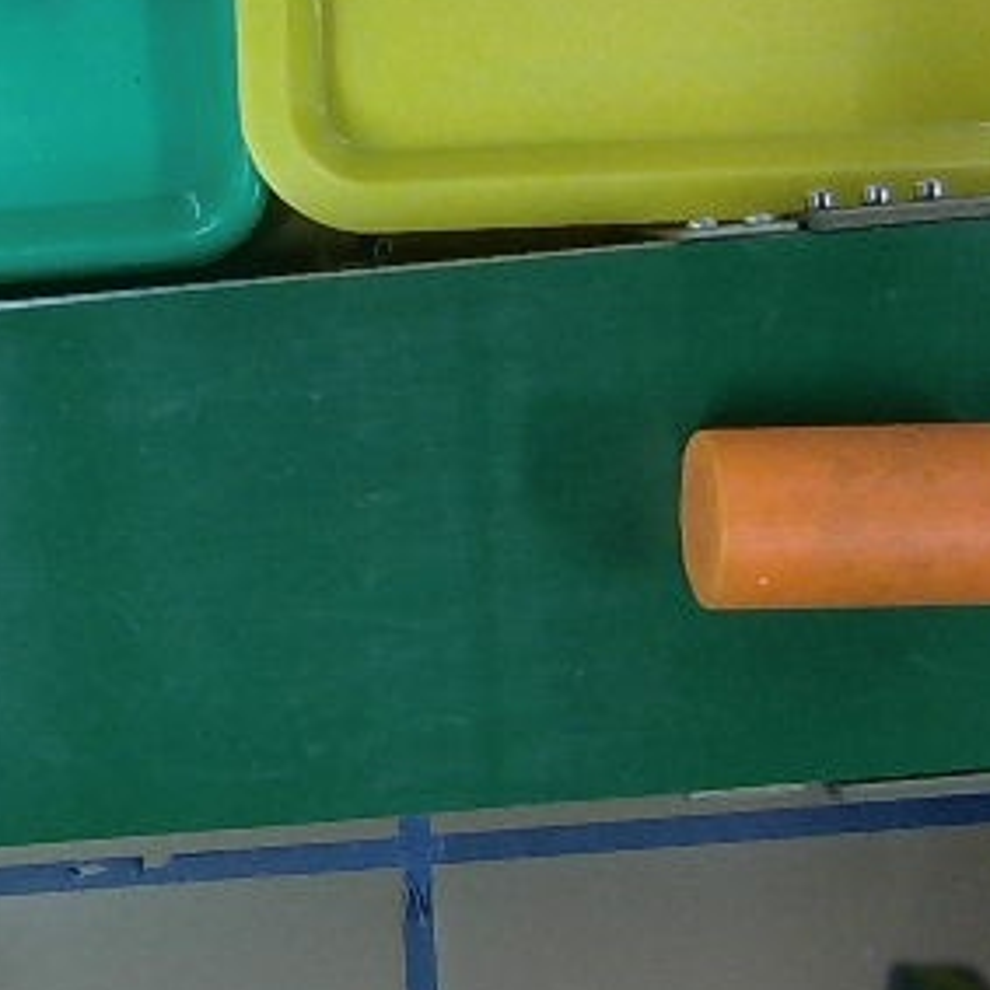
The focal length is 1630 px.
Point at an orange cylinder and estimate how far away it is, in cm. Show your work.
Pixel: (893, 512)
Opposite edges: (871, 428), (871, 606)
Size in the image = 606 - 428 = 178 px
True size ≈ 4.5 cm
Distance from the camera = focal length * true size / size in the image = 1630 * 4.5 / 178 = 41.2 cm
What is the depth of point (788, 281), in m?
0.424
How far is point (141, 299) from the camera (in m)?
0.426
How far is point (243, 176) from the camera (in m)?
0.466
